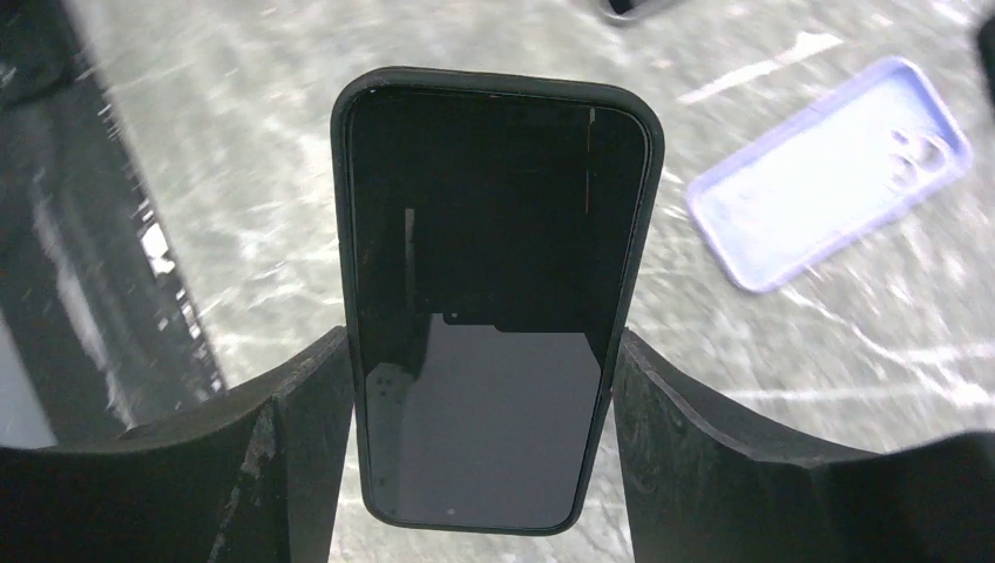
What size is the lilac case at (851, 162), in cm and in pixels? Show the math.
Real span ≈ 15.9 cm
Endpoints: (714, 250), (944, 104)
Span in the image = √((944 - 714)² + (250 - 104)²) = 272 px
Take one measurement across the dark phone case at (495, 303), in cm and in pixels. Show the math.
Real span ≈ 7.4 cm
Endpoints: (344, 293), (627, 313)
Span in the image = √((627 - 344)² + (313 - 293)²) = 284 px
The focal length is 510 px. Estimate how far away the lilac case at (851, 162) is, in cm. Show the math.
Distance = focal length · real span / span in the image = 510 · 15.9 / 272 = 29.8 cm
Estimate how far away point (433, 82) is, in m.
0.11
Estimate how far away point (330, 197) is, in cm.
32.0
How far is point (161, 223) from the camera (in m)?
0.33
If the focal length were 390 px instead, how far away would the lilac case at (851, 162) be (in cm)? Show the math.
Distance = focal length · real span / span in the image = 390 · 15.9 / 272 = 22.8 cm
